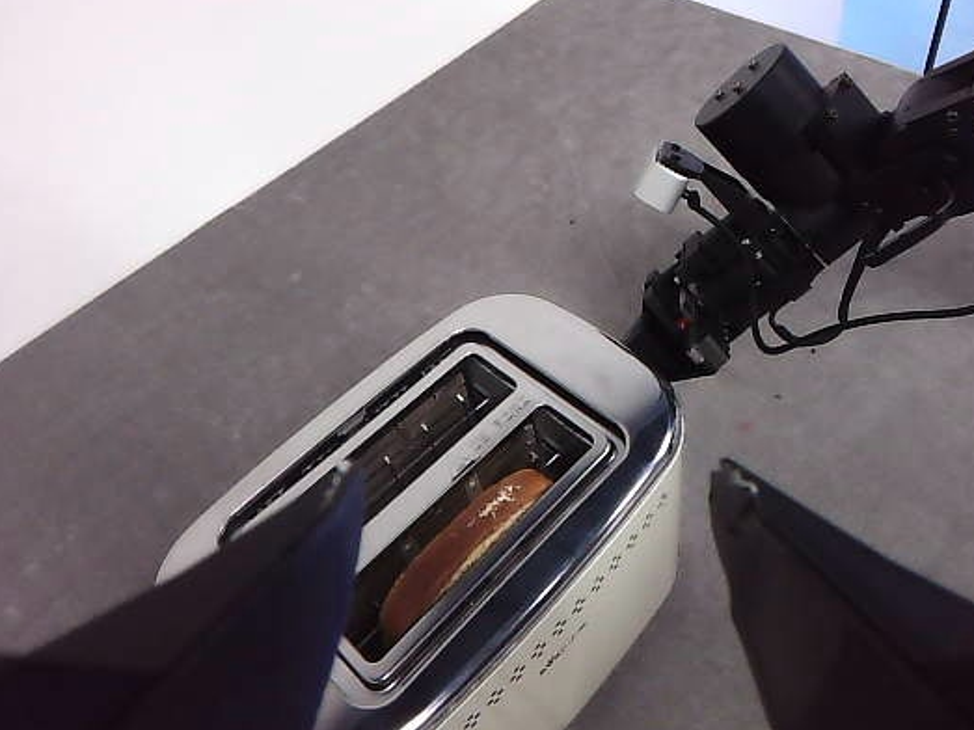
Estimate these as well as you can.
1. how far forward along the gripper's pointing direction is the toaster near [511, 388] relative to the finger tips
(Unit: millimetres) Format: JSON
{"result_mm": 284}
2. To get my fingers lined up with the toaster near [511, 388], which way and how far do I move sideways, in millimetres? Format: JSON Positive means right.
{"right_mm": -15}
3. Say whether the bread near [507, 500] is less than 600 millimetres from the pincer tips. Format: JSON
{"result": true}
